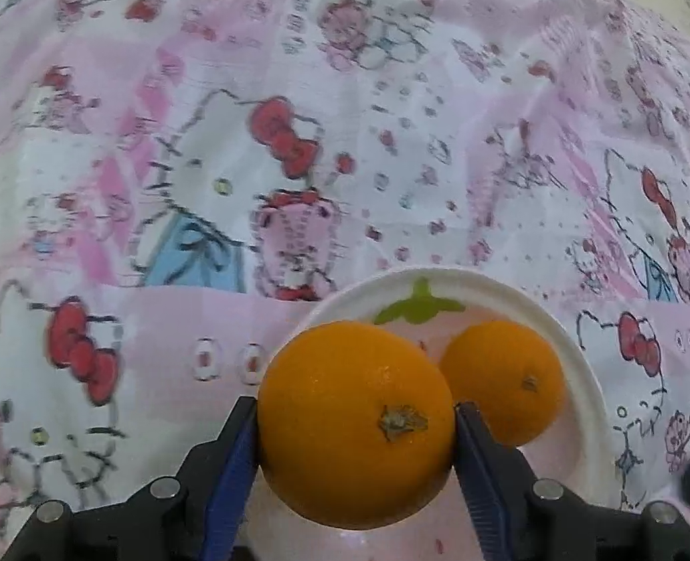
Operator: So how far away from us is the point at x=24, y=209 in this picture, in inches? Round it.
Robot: 6 inches
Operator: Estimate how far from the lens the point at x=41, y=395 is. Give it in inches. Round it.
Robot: 6 inches
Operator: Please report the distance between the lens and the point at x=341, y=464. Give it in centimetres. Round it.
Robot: 9 centimetres
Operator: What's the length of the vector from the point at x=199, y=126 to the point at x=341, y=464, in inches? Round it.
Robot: 8 inches
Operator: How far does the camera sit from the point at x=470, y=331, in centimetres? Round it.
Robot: 19 centimetres
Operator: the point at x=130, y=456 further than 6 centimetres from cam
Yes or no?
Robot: Yes
